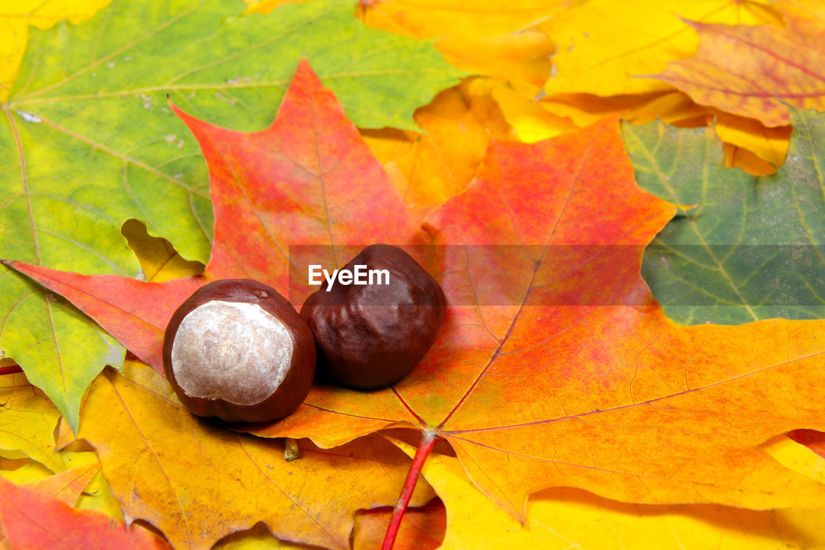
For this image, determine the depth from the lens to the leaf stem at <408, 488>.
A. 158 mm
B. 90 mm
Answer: A. 158 mm
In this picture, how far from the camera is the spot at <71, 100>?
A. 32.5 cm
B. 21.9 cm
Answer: B. 21.9 cm
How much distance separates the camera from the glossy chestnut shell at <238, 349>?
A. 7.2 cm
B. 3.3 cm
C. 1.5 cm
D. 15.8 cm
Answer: D. 15.8 cm
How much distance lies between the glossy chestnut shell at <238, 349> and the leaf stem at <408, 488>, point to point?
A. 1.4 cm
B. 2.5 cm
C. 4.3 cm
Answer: C. 4.3 cm
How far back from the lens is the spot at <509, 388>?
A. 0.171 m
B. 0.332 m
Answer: A. 0.171 m
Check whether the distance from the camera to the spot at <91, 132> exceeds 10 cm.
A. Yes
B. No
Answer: A. Yes
